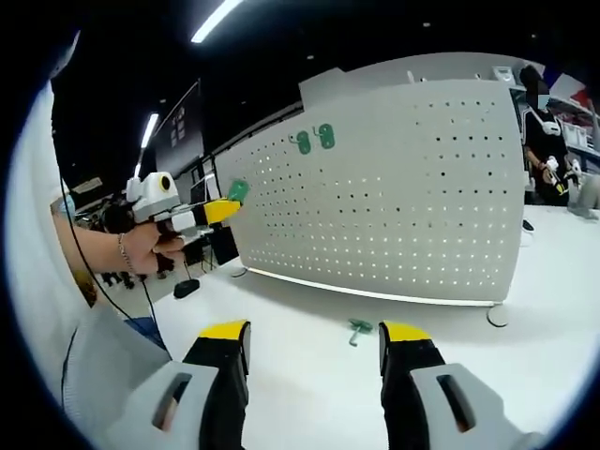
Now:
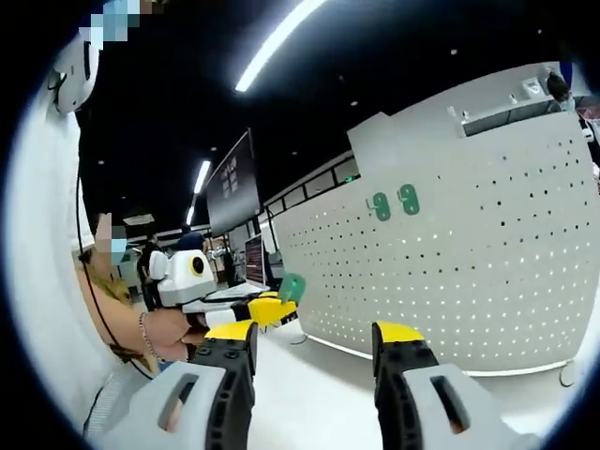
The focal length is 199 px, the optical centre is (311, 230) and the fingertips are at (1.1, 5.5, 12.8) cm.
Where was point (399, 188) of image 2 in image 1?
[318, 126]
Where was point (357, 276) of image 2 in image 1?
[291, 208]
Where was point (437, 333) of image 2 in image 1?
[369, 267]
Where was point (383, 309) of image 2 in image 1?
[318, 244]
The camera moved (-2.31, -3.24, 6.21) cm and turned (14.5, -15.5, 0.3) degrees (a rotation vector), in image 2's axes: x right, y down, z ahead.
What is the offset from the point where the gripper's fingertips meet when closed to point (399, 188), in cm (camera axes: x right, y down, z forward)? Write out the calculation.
In image 1: (318, 126)
Lens distortion: too large to triangulate
Estimated depth ≈ 27.2 cm
Right of the camera ≈ 13.2 cm
Down from the camera ≈ -6.2 cm
Offset = (right, down, depth) - fingertips = (13.2, -6.2, 27.2) - (1.1, 5.5, 12.8) = (12.1, -11.7, 14.4) cm
Would the fingertips close on that exact spot? no
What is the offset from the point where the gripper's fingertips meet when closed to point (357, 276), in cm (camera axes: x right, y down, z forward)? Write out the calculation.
In image 1: (291, 208)
Lens distortion: too large to triangulate
Estimated depth ≈ 36.2 cm
Right of the camera ≈ 8.7 cm
Down from the camera ≈ 8.6 cm
Offset = (right, down, depth) - fingertips = (8.7, 8.6, 36.2) - (1.1, 5.5, 12.8) = (7.6, 3.1, 23.4) cm
Would the fingertips close on that exact spot? no
